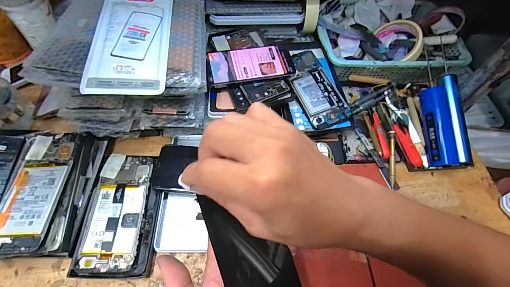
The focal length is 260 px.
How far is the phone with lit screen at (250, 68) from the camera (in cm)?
43.3
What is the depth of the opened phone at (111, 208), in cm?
37.0
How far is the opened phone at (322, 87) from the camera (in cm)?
45.6
